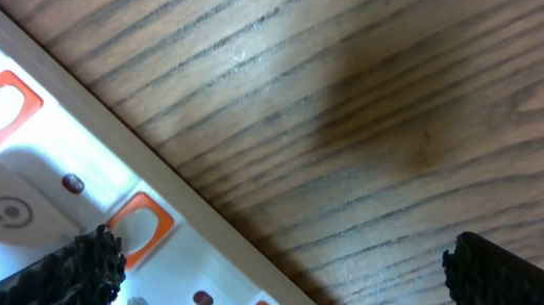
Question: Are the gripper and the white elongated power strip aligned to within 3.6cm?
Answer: No.

